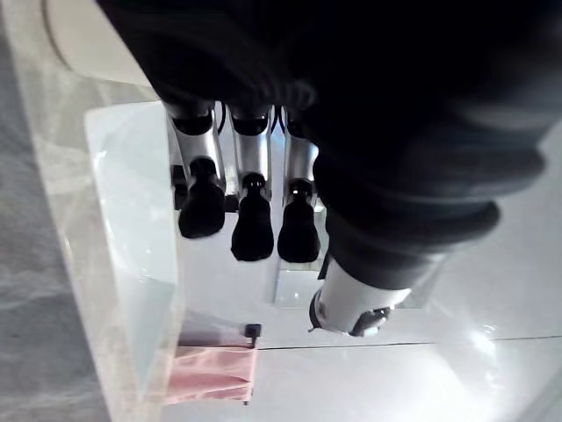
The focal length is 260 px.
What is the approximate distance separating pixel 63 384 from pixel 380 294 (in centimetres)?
37.1

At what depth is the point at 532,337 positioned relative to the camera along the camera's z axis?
120.9 centimetres

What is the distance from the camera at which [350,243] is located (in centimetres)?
8.3

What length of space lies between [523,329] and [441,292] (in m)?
0.535

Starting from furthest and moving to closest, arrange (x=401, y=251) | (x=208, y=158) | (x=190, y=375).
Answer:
(x=190, y=375), (x=208, y=158), (x=401, y=251)

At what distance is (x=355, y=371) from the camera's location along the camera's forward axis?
3.547 feet

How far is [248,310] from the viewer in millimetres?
870

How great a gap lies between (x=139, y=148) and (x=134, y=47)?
0.553 metres

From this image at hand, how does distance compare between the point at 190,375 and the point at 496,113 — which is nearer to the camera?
the point at 496,113

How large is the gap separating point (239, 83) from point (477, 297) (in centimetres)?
130.3

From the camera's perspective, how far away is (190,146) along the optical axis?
0.402 ft

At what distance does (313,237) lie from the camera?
141 millimetres

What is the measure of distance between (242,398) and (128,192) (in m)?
0.819

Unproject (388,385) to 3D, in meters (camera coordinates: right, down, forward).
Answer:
(0.437, 0.710, 1.158)

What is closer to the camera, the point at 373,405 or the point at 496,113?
the point at 496,113

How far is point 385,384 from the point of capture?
115.2cm

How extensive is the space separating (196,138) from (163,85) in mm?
53

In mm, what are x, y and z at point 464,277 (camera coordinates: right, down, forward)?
(667, 214, 1011)

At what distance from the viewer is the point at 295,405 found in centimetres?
110.7

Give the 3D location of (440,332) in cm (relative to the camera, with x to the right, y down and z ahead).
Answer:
(62.6, 45.8, 109.7)

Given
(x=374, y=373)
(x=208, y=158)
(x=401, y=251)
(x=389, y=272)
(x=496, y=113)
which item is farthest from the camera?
(x=374, y=373)

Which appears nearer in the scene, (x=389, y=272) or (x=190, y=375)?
(x=389, y=272)

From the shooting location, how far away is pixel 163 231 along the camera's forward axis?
634mm
